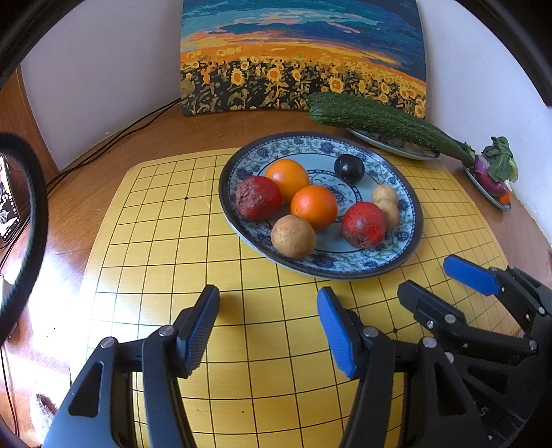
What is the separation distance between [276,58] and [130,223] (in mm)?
336

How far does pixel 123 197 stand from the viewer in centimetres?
18.3

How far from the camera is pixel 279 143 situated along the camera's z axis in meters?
0.209

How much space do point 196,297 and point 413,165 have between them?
11.70 inches

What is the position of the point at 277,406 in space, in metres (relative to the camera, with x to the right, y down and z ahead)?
(0.006, 0.092, 0.085)

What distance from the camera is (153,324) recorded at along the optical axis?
0.364 feet

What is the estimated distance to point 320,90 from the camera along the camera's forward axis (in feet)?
0.974

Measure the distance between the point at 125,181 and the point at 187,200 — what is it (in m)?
0.101

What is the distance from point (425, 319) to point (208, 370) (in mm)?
125

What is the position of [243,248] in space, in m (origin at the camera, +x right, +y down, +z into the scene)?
(-0.017, 0.009, 0.147)

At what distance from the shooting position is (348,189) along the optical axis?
18.0 centimetres

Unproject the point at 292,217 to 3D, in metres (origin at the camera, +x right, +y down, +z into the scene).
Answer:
(0.014, -0.010, 0.119)

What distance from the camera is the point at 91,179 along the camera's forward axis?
22.0cm

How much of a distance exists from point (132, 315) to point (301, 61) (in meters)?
0.411

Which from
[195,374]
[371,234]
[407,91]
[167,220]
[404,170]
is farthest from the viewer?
[407,91]

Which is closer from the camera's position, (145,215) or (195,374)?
(195,374)

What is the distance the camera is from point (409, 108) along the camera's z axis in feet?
0.979

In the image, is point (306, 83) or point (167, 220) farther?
point (306, 83)

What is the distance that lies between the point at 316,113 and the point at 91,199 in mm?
296

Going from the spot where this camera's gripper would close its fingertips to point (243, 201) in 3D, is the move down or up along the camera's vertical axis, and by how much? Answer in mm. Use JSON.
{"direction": "up", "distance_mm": 57}

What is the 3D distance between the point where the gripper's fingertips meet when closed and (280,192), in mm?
68

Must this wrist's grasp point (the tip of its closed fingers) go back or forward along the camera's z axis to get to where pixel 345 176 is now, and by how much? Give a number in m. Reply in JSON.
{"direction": "forward", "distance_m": 0.044}

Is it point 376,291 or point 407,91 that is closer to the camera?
point 376,291

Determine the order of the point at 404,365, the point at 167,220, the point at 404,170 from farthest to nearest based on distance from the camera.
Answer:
the point at 404,170
the point at 167,220
the point at 404,365

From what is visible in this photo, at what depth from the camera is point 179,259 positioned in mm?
141

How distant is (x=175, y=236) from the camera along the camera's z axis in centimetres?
15.3

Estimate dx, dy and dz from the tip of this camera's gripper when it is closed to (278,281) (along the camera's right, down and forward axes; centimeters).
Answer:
(0.8, -0.5, 0.1)
